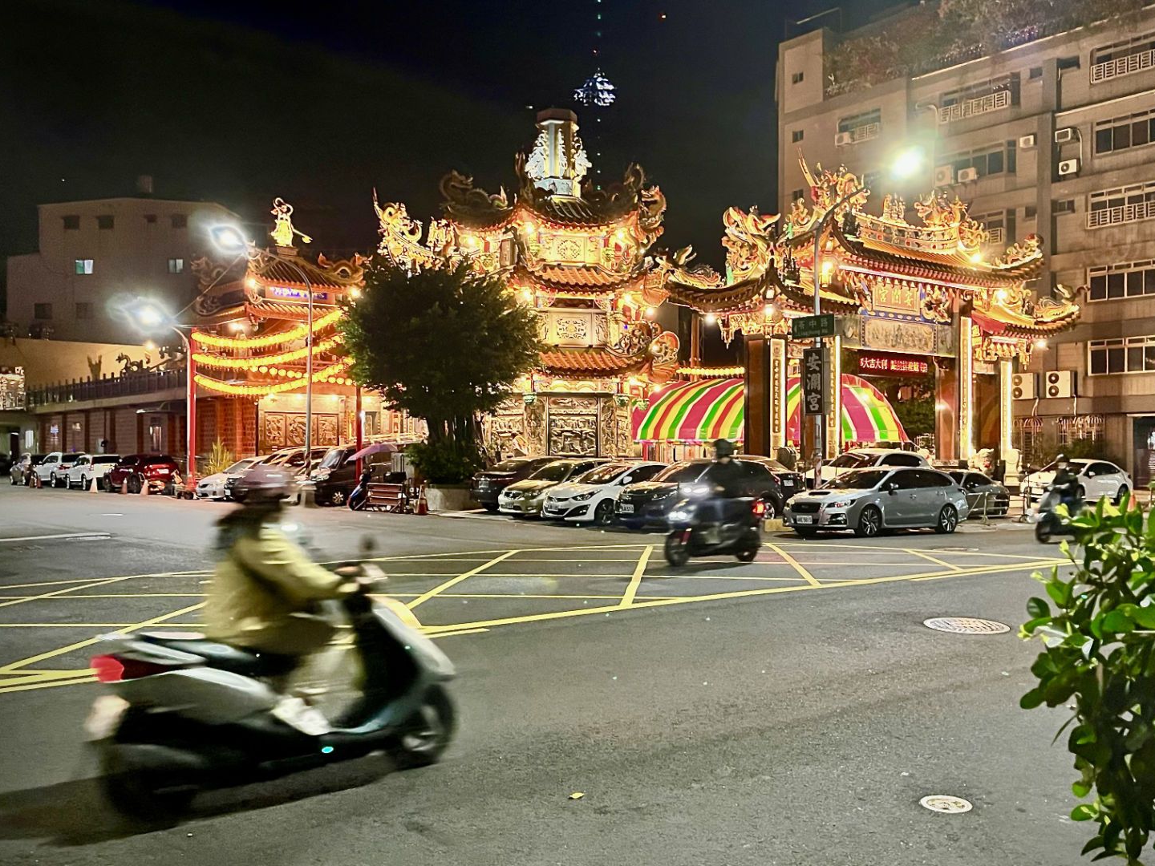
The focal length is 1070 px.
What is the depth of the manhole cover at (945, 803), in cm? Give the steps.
Edge pixels: (918, 802), (973, 807)
Actual span ≈ 26.2 cm
Span in the image = √((973 − 918)² + (807 − 802)²) = 55 px
Depth = focal length × actual span ÷ span in the image = 1070 × 26.2 ÷ 55 = 509.7 cm
